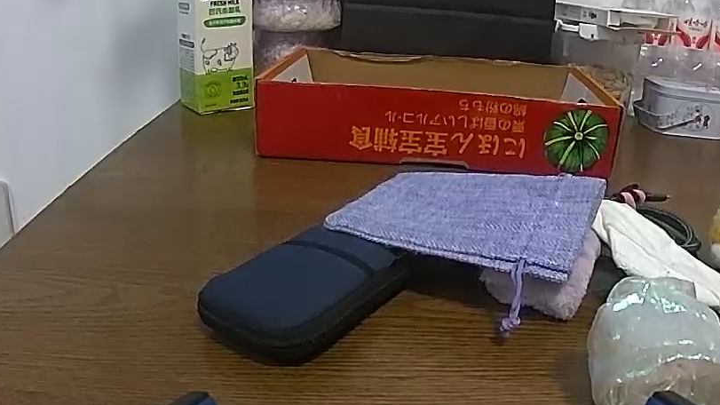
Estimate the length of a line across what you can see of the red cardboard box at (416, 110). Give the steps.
Actual size ≈ 31.7 cm
Endpoints: (255, 99), (619, 124)
Size in pixels = √((619 - 255)² + (124 - 99)²) = 365 px
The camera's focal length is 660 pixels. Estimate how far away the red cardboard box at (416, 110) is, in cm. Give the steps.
Depth = focal length × actual size / size in pixels = 660 × 31.7 / 365 = 57.3 cm
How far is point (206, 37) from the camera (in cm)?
69.2
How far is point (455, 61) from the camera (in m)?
0.757
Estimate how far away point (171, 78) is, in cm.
87.2
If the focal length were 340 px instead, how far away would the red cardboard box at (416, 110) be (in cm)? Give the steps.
Depth = focal length × actual size / size in pixels = 340 × 31.7 / 365 = 29.5 cm
